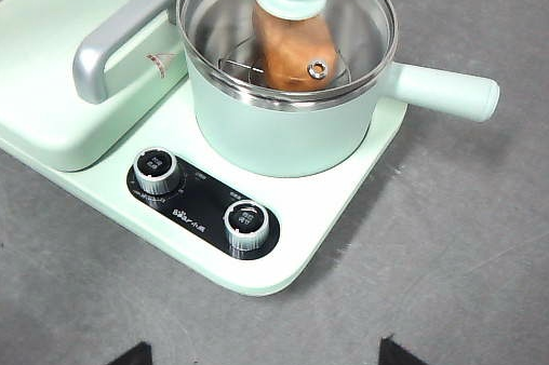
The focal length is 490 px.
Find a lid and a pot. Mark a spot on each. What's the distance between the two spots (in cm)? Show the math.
Lid: pixel (283, 46), depth: about 35.2 cm
Pot: pixel (276, 133), depth: about 34.6 cm
Gap in the image plane: about 6.3 cm
Depth gap = 35.2 - 34.6 = 0.6 cm
Total distance = sqrt(gap in the image plane^2 + depth gap^2) = sqrt(6.3^2 + 0.6^2) = 6.3 cm
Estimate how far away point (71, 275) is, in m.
0.408
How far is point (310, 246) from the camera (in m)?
0.368
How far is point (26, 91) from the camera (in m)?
0.380
